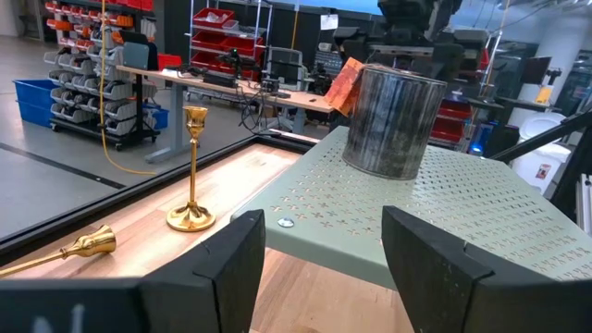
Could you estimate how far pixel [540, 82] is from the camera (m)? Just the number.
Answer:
3.353
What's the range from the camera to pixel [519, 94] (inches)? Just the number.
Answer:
139.0
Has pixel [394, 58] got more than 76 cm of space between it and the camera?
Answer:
no
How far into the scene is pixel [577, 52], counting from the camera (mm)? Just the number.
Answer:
3288
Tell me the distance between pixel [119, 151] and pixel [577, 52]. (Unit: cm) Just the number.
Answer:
497.4
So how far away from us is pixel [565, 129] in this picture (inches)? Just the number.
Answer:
24.1
